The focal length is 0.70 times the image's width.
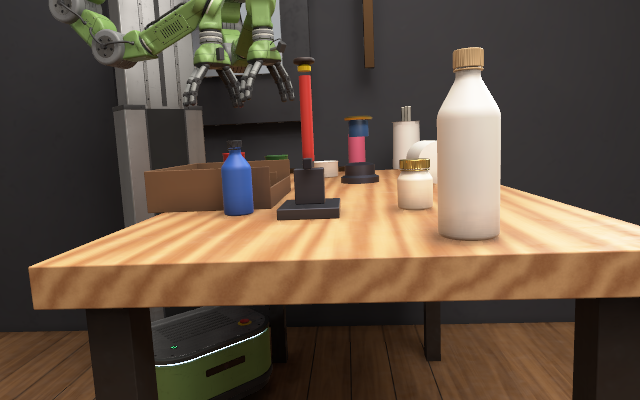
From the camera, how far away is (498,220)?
528 millimetres

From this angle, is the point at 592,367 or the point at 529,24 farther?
the point at 529,24

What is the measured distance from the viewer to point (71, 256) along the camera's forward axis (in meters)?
0.537

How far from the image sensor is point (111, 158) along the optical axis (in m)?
2.065

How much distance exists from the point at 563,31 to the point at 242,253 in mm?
1914

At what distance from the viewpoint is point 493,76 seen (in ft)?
6.298

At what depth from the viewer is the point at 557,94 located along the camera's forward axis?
6.280ft

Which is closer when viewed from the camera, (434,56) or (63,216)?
(434,56)

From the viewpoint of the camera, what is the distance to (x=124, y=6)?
1.428 metres

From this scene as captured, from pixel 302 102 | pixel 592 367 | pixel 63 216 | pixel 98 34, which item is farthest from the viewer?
pixel 63 216

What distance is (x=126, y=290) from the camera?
0.493m

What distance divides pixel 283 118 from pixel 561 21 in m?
1.225

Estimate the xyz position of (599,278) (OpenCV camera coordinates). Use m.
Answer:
(0.286, 0.080, 0.461)

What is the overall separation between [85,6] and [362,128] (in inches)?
33.19

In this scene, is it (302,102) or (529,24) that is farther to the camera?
(529,24)

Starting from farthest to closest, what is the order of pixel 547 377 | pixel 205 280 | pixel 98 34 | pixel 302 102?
1. pixel 547 377
2. pixel 98 34
3. pixel 302 102
4. pixel 205 280

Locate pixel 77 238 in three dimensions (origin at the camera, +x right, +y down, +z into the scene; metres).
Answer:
(-1.143, 0.181, 2.126)

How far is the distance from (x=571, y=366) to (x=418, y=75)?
4.207ft

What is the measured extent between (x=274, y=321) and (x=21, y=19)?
1.734 metres

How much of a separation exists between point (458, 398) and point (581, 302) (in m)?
1.091

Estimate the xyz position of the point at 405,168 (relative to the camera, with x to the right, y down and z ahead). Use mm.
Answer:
(143, -53, 757)

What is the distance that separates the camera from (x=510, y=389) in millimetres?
1528

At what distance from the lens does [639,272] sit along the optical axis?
45.8cm
